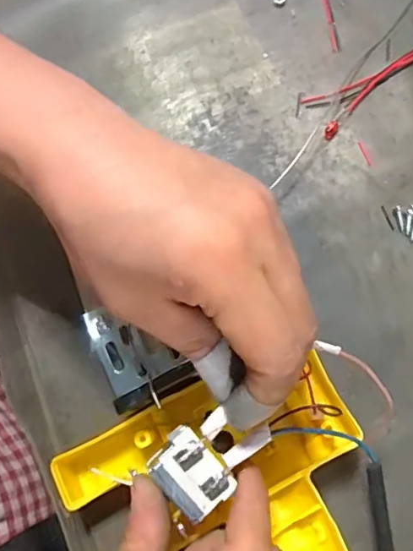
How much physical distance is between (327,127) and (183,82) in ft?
0.282

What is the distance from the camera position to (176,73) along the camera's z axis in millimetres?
294

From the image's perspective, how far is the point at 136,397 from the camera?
226mm

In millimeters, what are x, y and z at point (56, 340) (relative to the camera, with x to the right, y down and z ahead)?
(-73, 32, 272)

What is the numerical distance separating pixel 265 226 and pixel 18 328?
0.160m

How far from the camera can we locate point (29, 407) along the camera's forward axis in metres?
0.278

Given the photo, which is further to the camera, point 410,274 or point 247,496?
point 410,274

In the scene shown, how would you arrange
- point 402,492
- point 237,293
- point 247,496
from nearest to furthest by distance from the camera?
point 237,293 < point 247,496 < point 402,492

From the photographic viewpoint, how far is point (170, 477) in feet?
0.667

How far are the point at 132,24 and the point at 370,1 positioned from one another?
0.475ft

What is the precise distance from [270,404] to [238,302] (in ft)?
0.138

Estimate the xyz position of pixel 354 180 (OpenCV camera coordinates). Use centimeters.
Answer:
(8.3, -5.3, 27.6)

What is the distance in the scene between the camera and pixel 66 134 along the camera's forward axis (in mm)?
179

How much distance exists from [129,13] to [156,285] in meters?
0.208

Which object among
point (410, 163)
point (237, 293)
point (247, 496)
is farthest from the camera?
point (410, 163)

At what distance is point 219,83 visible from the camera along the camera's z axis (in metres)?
0.294

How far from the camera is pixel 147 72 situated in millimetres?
295

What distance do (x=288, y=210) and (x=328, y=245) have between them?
0.029 meters

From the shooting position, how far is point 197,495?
0.665 ft

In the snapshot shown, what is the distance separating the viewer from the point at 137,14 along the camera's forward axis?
304 mm

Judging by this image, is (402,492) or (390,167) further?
(390,167)

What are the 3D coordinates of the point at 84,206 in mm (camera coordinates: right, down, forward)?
(-38, -23, 172)
